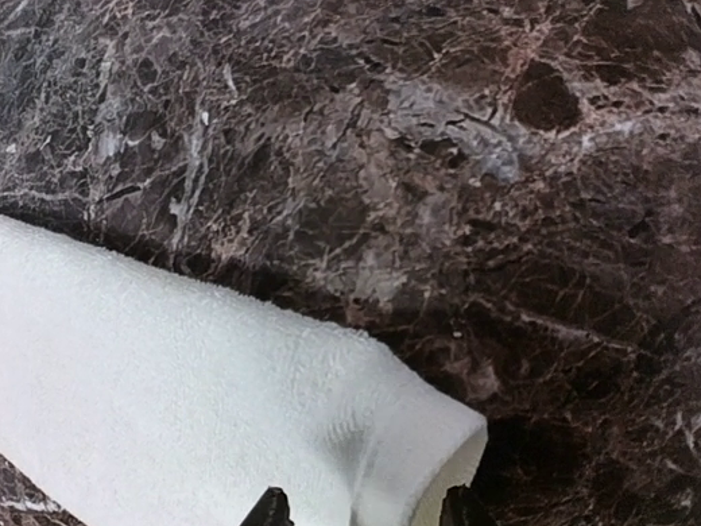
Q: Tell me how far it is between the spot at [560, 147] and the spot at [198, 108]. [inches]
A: I'd say 3.9 in.
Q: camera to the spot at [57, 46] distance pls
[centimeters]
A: 14.7 cm.
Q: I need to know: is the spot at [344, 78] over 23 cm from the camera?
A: No.
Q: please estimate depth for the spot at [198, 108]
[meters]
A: 0.126 m.
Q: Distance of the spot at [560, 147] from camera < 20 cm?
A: Yes.
